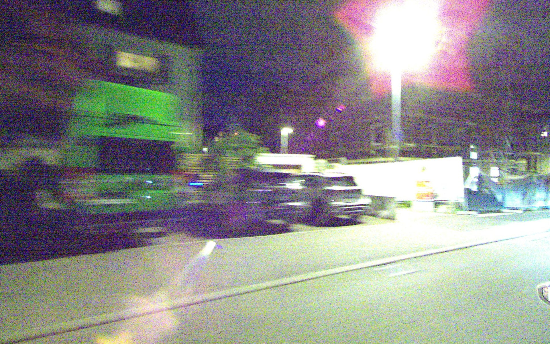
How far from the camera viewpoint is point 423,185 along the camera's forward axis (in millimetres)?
12308

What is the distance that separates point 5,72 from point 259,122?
3895cm

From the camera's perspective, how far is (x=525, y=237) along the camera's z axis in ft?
25.5

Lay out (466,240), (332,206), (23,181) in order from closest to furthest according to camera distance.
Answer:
(466,240), (332,206), (23,181)

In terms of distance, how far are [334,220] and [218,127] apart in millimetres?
56525

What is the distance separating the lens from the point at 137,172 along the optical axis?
18.1 feet

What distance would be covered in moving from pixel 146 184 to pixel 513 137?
33.4 metres

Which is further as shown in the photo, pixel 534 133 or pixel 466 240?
pixel 534 133

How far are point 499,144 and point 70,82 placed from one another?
31.3 metres

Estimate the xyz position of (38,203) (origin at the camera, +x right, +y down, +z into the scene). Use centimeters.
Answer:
(-784, 94, 926)

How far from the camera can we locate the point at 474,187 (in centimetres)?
1239

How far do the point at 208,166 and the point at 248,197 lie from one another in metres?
5.23

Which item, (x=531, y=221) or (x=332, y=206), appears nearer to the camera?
(x=332, y=206)

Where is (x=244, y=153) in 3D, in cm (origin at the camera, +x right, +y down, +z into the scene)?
(-144, -86, 1239)

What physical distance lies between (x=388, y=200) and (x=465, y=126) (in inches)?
690

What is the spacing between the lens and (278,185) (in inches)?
289

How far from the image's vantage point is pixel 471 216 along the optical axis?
10.6 meters

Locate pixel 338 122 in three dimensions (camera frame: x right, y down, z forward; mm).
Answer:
(4948, -4001, 22652)

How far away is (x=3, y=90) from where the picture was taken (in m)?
4.12

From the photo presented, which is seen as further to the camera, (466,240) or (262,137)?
(262,137)

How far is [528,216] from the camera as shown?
1108 cm

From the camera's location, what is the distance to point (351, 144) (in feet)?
71.0

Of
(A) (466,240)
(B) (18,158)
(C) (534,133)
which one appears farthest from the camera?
(C) (534,133)
